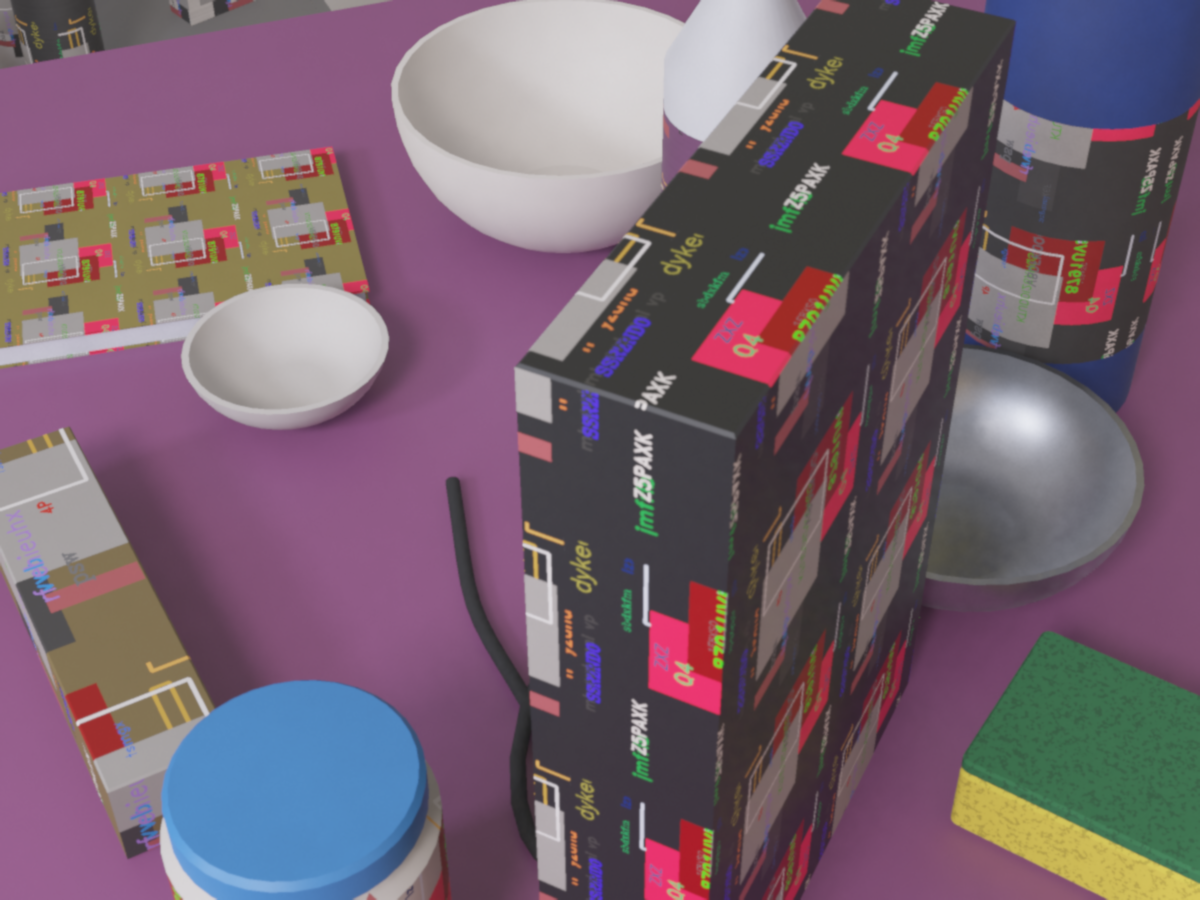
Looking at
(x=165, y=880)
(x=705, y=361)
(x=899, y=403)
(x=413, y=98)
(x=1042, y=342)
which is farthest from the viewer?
(x=413, y=98)

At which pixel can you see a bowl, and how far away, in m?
[285,355], 0.844 m

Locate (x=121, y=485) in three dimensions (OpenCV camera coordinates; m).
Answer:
(-0.202, 0.015, 0.787)

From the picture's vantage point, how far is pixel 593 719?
474mm

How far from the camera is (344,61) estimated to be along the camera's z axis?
1039 mm

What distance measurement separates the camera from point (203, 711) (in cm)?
64.6

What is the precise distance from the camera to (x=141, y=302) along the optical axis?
85.9 centimetres

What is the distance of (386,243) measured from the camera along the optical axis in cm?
91.3

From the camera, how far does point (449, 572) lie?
0.749 metres

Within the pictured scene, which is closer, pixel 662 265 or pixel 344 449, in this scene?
pixel 662 265

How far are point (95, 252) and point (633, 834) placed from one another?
1.648 ft

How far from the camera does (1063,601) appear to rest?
735 millimetres

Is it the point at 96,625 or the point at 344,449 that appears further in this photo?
the point at 344,449

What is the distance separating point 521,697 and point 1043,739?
0.621 ft

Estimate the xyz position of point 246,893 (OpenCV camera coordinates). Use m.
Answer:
(-0.096, 0.120, 0.506)

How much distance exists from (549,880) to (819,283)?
0.670 ft

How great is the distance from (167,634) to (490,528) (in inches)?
5.90

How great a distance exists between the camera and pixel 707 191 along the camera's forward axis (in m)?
0.454
